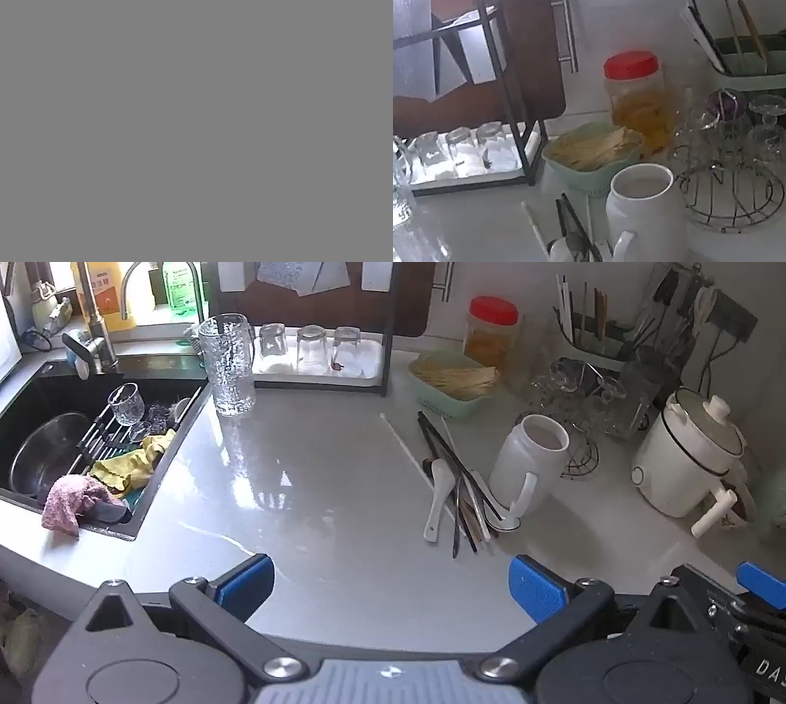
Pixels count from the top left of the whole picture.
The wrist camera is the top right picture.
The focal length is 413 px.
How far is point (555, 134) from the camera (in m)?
0.84
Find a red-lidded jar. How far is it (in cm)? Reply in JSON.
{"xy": [634, 98], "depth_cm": 68.2}
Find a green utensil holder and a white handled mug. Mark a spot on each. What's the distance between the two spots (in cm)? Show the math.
Green utensil holder: pixel (762, 65), depth ≈ 63.7 cm
White handled mug: pixel (646, 224), depth ≈ 42.6 cm
Gap in the image plane ≈ 31.7 cm
Depth gap = 63.7 - 42.6 = 21.1 cm
Distance = √(gap in the image plane² + depth gap²) = √(31.7² + 21.1²) = 38.1 cm
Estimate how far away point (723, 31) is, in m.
0.69
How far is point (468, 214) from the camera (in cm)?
65.5
